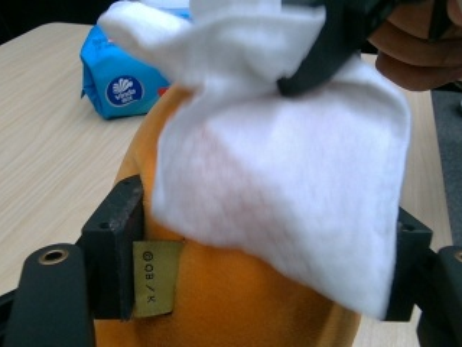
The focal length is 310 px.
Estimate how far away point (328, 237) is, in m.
0.08
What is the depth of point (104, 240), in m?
0.07
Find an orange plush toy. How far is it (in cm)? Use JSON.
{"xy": [224, 304], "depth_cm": 7.3}
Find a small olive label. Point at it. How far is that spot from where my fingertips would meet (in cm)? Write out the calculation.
Where the fingertips would meet: pixel (238, 194), depth ≈ 11.4 cm
Small olive label: pixel (155, 278), depth ≈ 7.8 cm
Ahead = object depth − fingertip depth = 7.8 − 11.4 = -3.6 cm
Right of the fingertips ≈ -2.4 cm
Down from the fingertips ≈ 1.9 cm
Distance = √(ahead² + right² + down²) = √((-3.6)² + (-2.4)² + 1.9²) = 4.7 cm
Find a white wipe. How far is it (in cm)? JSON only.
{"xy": [282, 180], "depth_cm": 7.7}
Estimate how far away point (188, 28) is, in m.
0.07
